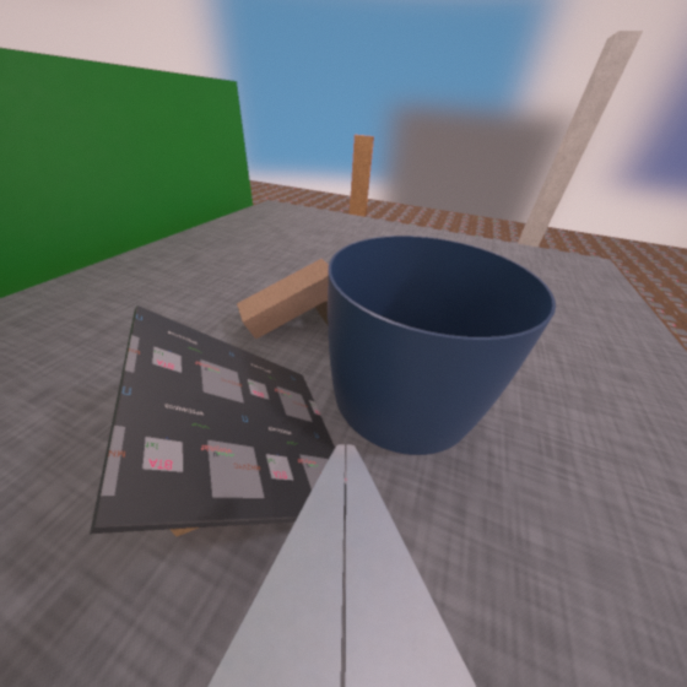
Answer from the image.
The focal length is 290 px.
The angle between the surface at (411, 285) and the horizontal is 88 degrees.
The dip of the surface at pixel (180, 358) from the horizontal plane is 44 degrees.
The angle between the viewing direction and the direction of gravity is 51 degrees.
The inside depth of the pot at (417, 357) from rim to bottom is 12.9 cm.
